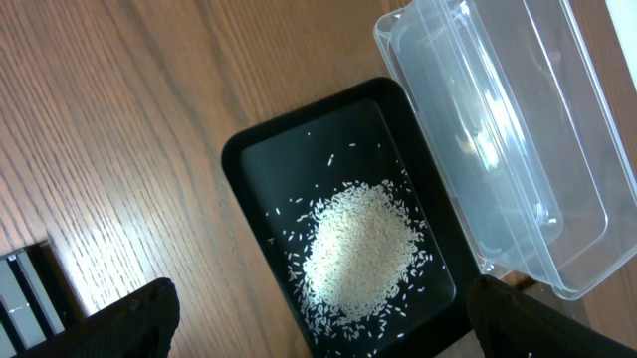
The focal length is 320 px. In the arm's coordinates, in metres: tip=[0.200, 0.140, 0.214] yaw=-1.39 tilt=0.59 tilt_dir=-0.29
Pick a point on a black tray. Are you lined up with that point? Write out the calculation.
Black tray: at (275, 157)
Where the gripper would land: (252, 229)
Error right in the image: about 0.020 m
Error up in the image: about 0.067 m
Image right, in the arm's axes = (cos(yaw), sin(yaw)) = (cos(-1.39), sin(-1.39)) = (0.180, -0.984)
Image up, in the arm's axes = (-sin(yaw), cos(yaw)) = (0.984, 0.180)
Move = error right * image right + error up * image up = 0.020 * (0.180, -0.984) + 0.067 * (0.984, 0.180) = (0.070, -0.008) m
Target = tip + move = (0.200, 0.140) + (0.070, -0.008) = (0.270, 0.132) m
Distance to move = sqrt(0.070^2 + (-0.008)^2) = 0.070 m
Lined up (within 0.02 m)? 0.070 >= 0.02, so no
